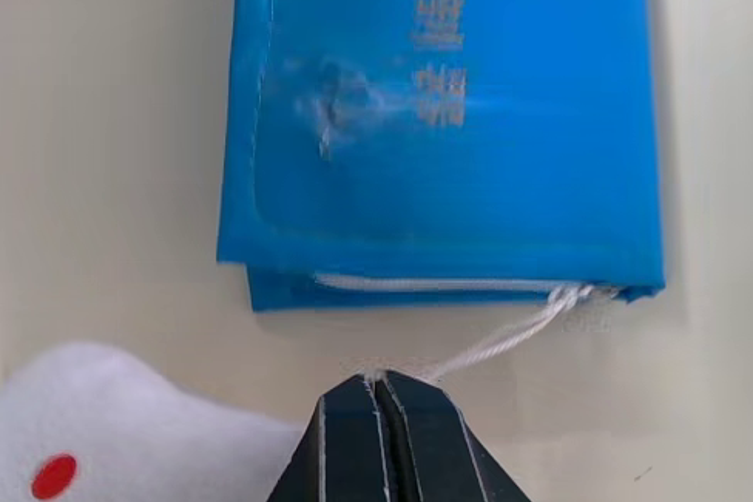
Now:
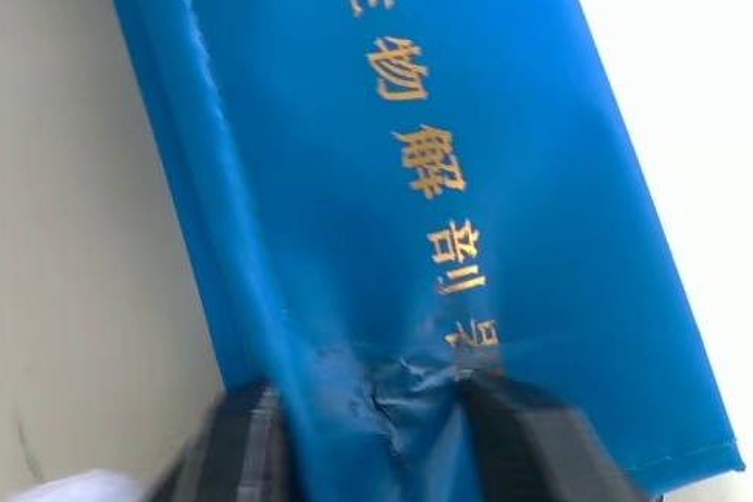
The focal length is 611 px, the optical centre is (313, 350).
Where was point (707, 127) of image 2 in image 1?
out of view
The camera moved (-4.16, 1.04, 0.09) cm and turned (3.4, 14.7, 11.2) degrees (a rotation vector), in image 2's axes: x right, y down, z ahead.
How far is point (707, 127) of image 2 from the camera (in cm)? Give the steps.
Match in image 1: out of view, so can't triangulate
Depth ≈ 14.3 cm
